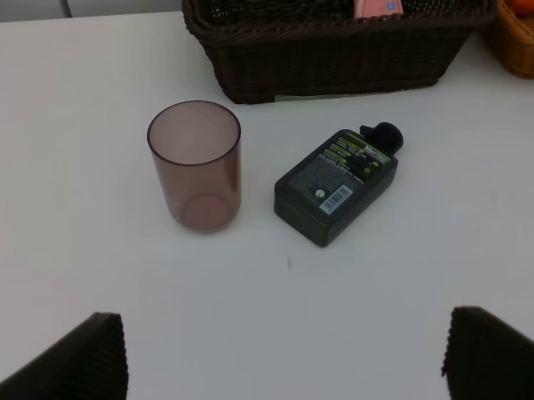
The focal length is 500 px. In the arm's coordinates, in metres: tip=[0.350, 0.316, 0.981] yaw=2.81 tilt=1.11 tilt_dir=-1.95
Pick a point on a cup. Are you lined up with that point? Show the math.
Cup: at (195, 166)
Where the gripper would land, going straight down: below the image
Error right in the image ≈ -0.044 m
Error up in the image ≈ 0.195 m
Image right, in the arm's axes = (cos(yaw), sin(yaw)) = (cos(2.81), sin(2.81)) = (-0.946, 0.326)
Image up, in the arm's axes = (-sin(yaw), cos(yaw)) = (-0.326, -0.946)
Move = error right · image right + error up · image up = -0.044 · (-0.946, 0.326) + 0.195 · (-0.326, -0.946) = (-0.022, -0.199) m
Goal = tip + move = (0.350, 0.316) + (-0.022, -0.199) = (0.328, 0.117) m
Length of the move = √((-0.022)² + (-0.199)²) = 0.200 m
Lined up (within 0.02 m)? 0.200 ≥ 0.02, so no
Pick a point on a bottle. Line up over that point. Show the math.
Bottle: at (336, 184)
Where the gripper would land, going straight down: below the image
Error right in the image ≈ 0.071 m
Error up in the image ≈ 0.234 m
Image right, in the arm's axes = (cos(yaw), sin(yaw)) = (cos(2.81), sin(2.81)) = (-0.946, 0.326)
Image up, in the arm's axes = (-sin(yaw), cos(yaw)) = (-0.326, -0.946)
Move = error right · image right + error up · image up = 0.071 · (-0.946, 0.326) + 0.234 · (-0.326, -0.946) = (-0.143, -0.198) m
Goal = tip + move = (0.350, 0.316) + (-0.143, -0.198) = (0.207, 0.118) m
Length of the move = √((-0.143)² + (-0.198)²) = 0.244 m
Already lined up (within 0.02 m)? 0.244 ≥ 0.02, so no
